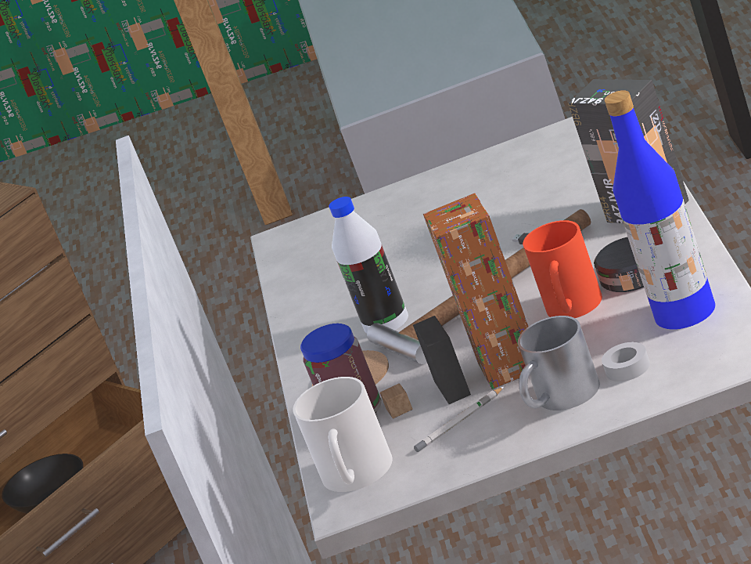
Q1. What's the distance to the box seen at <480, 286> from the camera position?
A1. The box seen at <480, 286> is at a depth of 2.82 metres.

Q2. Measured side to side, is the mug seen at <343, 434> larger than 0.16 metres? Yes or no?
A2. No

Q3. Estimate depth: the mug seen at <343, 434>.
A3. As far as I can tell, the mug seen at <343, 434> is 2.76 metres from the camera.

